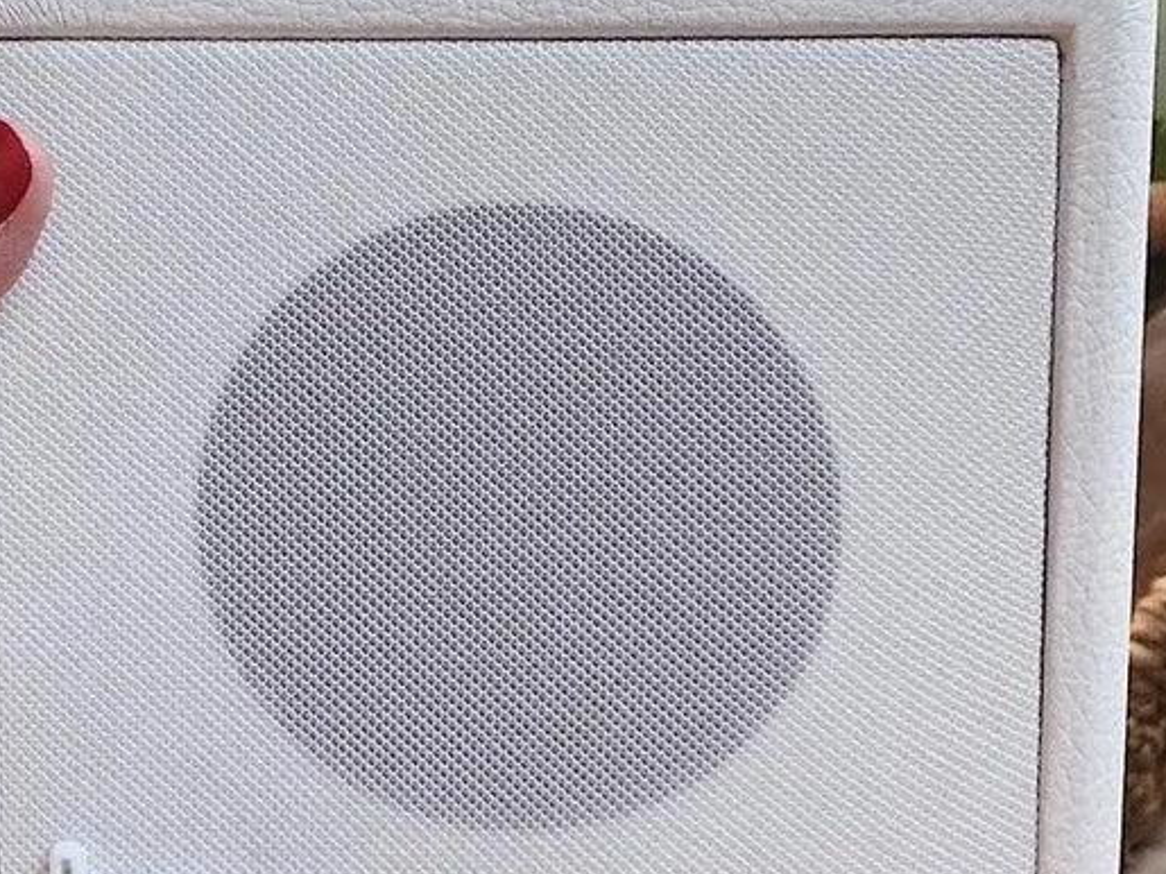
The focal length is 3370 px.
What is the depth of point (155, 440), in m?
0.492
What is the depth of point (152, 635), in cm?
49.7
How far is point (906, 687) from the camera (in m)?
0.495
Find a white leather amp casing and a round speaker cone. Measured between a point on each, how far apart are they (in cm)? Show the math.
White leather amp casing: pixel (535, 492), depth ~ 48.9 cm
Round speaker cone: pixel (517, 515), depth ~ 49.0 cm
Offset across the image ~ 0.4 cm
Depth offset = 49.0 - 48.9 = 0.1 cm
Distance = sqrt(offset across the image**2 + depth offset**2) = sqrt(0.4**2 + 0.1**2) = 0.4 cm
